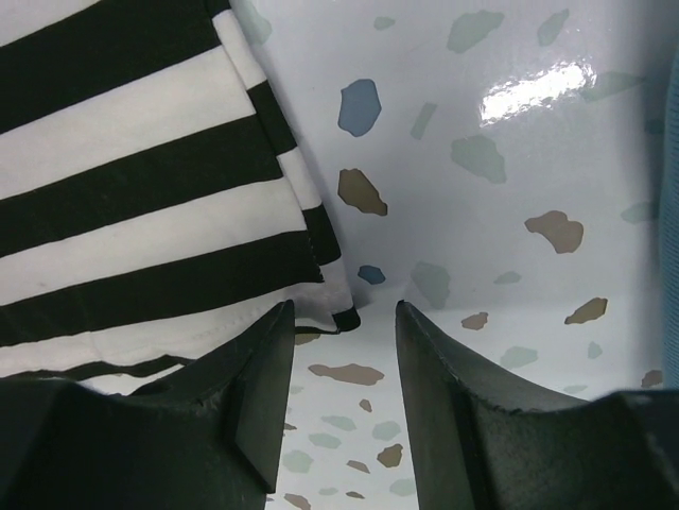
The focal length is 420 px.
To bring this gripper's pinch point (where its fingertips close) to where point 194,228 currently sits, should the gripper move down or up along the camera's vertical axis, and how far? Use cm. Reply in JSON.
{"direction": "up", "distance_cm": 2.9}

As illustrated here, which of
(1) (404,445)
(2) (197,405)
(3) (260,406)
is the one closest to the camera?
(2) (197,405)

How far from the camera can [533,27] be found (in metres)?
0.102

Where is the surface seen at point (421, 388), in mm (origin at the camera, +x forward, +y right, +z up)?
(98, 17, -30)

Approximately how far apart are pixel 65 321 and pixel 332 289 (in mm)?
120

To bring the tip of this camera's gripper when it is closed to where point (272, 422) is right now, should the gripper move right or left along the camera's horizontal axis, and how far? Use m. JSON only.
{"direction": "left", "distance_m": 0.018}

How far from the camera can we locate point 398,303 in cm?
14.6

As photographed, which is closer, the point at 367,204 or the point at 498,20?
the point at 498,20

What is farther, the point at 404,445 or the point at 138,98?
the point at 404,445

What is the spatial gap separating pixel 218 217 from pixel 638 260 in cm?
13.8

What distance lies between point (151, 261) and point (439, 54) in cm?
12.1

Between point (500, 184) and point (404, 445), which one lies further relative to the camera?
point (404, 445)

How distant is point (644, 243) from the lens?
5.08 inches

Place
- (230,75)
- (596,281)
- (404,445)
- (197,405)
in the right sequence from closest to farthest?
(197,405), (230,75), (596,281), (404,445)

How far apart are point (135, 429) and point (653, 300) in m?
0.158

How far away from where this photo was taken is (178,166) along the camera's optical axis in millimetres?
132

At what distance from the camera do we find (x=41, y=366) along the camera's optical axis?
19.3 cm

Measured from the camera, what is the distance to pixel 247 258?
5.84 inches

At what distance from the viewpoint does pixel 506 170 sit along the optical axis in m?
0.122

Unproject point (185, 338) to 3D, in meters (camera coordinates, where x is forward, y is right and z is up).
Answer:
(0.169, -0.066, -0.031)

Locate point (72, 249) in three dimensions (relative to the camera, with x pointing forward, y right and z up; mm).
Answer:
(156, -104, 5)

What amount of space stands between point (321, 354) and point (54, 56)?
0.133m

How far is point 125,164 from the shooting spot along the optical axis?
0.134 m

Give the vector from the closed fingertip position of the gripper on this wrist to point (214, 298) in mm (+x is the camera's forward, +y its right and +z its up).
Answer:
(10, -49, 4)

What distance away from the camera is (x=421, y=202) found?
0.429ft

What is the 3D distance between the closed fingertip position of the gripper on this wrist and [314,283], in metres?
0.015

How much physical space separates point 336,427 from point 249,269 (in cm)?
9.4
